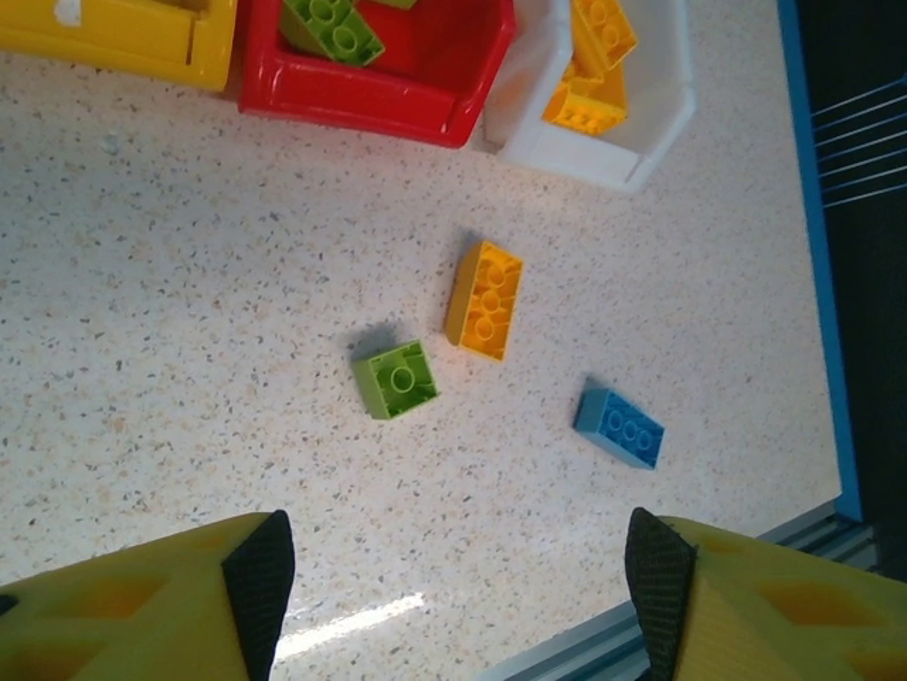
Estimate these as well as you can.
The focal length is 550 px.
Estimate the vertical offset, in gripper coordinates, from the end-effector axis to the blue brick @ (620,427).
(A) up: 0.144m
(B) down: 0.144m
(B)
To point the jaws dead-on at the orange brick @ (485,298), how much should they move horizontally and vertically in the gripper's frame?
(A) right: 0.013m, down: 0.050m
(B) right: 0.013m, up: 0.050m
(A)
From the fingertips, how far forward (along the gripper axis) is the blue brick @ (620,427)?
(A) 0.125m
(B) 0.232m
(B)
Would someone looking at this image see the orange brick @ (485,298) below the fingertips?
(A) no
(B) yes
(A)
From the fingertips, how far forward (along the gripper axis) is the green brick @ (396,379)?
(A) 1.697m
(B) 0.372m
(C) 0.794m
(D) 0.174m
(D)
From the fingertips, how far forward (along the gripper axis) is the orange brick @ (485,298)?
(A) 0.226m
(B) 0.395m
(A)
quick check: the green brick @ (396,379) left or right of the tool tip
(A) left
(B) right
(A)
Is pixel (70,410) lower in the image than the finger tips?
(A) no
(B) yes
(A)
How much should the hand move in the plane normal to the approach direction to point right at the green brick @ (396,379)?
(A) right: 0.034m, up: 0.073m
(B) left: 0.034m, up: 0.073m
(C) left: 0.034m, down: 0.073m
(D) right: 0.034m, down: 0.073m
(C)
